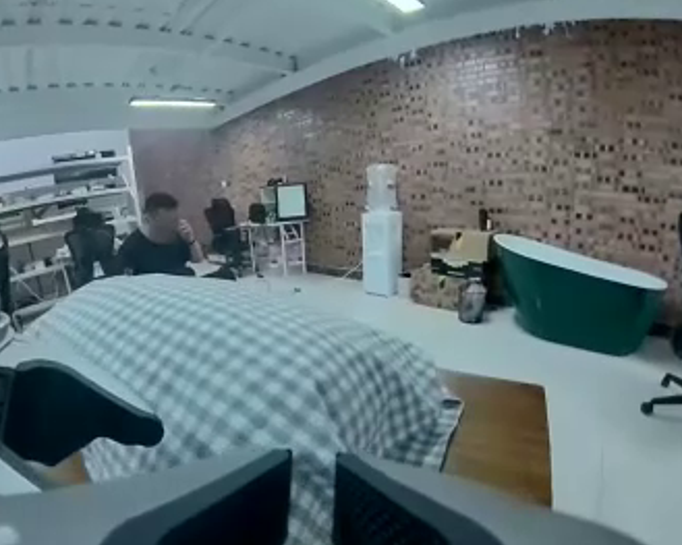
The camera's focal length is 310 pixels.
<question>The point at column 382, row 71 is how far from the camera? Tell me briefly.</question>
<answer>Roughly 2.95 metres from the viewpoint.</answer>
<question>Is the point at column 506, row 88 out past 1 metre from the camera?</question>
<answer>Yes.</answer>
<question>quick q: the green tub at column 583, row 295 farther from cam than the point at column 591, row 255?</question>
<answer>No.</answer>
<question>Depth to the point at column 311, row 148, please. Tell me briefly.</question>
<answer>Close to 3.69 metres.</answer>
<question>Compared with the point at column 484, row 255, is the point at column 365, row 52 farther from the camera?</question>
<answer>Yes.</answer>
